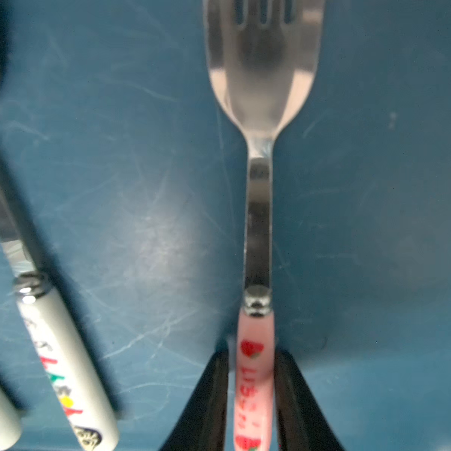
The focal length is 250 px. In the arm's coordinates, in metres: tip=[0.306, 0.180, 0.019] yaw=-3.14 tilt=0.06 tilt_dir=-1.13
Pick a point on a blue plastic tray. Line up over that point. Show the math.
Blue plastic tray: pixel (149, 242)
Spot straight below the gripper: (251, 366)
Error right in the image ≈ -0.031 m
Error up in the image ≈ 0.048 m
Image right, in the arm's axes = (cos(yaw), sin(yaw)) = (cos(-3.14), sin(-3.14)) = (-1.000, -0.002)
Image up, in the arm's axes = (-sin(yaw), cos(yaw)) = (0.002, -1.000)
Move = error right × image right + error up × image up = -0.031 × (-1.000, -0.002) + 0.048 × (0.002, -1.000) = (0.031, -0.048) m
New position = tip + move = (0.306, 0.180) + (0.031, -0.048) = (0.337, 0.132) m
Distance to move = √(0.031² + (-0.048)²) = 0.057 m
Lined up to begin with (within 0.02 m)? 0.057 ≥ 0.02, so no
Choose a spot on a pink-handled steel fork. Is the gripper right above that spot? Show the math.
Pink-handled steel fork: pixel (258, 218)
Spot straight below the gripper: (251, 366)
Error right in the image ≈ 0.002 m
Error up in the image ≈ 0.058 m
Image right, in the arm's axes = (cos(yaw), sin(yaw)) = (cos(-3.14), sin(-3.14)) = (-1.000, -0.002)
Image up, in the arm's axes = (-sin(yaw), cos(yaw)) = (0.002, -1.000)
Move = error right × image right + error up × image up = 0.002 × (-1.000, -0.002) + 0.058 × (0.002, -1.000) = (-0.002, -0.058) m
New position = tip + move = (0.306, 0.180) + (-0.002, -0.058) = (0.304, 0.122) m
Distance to move = √((-0.002)² + (-0.058)²) = 0.058 m
Lined up (within 0.02 m)? 0.058 ≥ 0.02, so no
